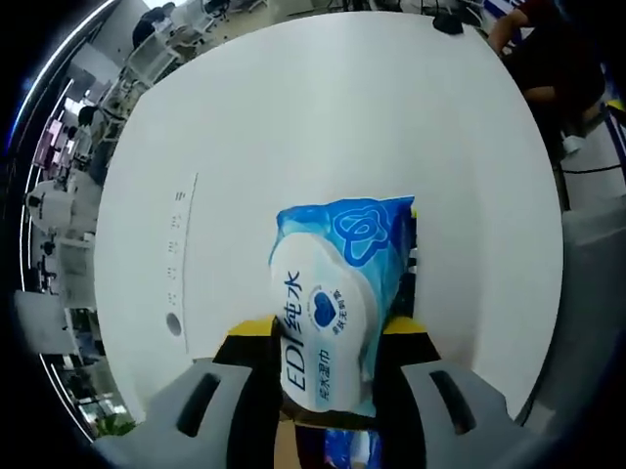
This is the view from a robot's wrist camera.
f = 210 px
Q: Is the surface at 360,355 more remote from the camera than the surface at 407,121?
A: No
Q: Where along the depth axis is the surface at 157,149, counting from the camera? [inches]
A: Roughly 12.8 in
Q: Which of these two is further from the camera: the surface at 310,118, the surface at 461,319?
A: The surface at 310,118
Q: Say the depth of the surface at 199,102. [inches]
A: Roughly 12.4 in
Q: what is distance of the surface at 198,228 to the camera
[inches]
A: Roughly 10.1 in
